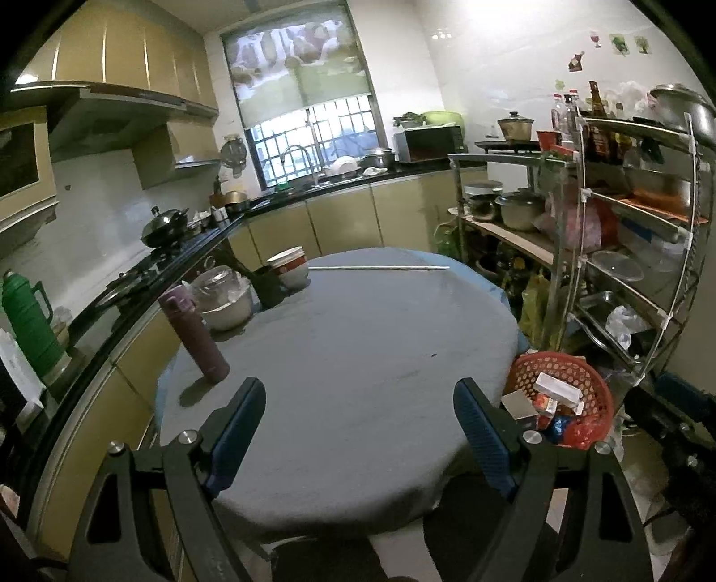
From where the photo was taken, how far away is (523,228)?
2.805 ft

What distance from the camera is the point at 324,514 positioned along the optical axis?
27.1 cm

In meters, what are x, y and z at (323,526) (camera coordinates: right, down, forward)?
(-0.043, 0.279, 0.266)

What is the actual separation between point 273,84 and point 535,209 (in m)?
2.196

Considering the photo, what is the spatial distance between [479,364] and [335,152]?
233.3 centimetres

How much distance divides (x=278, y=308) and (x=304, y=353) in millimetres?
242

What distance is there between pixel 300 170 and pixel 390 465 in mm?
2437

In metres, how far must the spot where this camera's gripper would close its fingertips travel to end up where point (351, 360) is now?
0.379

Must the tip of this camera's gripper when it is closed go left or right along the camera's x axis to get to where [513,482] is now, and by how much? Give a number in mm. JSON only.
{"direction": "right", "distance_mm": 45}

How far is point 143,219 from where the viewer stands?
4.229ft

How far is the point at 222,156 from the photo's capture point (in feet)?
6.091

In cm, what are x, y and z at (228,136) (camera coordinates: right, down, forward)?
(-108.2, -143.0, 179.0)

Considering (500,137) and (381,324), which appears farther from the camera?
(500,137)

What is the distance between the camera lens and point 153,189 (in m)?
1.386

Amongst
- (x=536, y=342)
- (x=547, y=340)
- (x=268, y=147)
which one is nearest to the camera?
(x=547, y=340)

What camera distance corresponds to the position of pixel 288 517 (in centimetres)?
27.3

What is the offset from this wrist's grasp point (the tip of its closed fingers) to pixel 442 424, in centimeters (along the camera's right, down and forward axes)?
(11.9, 12.8, 21.6)

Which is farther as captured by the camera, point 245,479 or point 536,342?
point 536,342

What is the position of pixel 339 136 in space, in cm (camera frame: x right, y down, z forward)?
(-15.9, -151.8, 211.2)

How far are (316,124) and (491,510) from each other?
262.4 centimetres

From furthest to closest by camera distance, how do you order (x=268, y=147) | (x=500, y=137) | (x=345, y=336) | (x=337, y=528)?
(x=268, y=147), (x=500, y=137), (x=345, y=336), (x=337, y=528)

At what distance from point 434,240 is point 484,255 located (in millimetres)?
648

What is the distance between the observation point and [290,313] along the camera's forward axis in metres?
0.708

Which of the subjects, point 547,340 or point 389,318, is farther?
point 547,340

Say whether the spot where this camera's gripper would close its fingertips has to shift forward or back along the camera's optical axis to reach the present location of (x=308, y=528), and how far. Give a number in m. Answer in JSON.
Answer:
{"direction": "forward", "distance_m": 0.136}

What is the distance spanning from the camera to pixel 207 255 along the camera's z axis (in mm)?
1119

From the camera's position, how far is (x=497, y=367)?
0.399 m
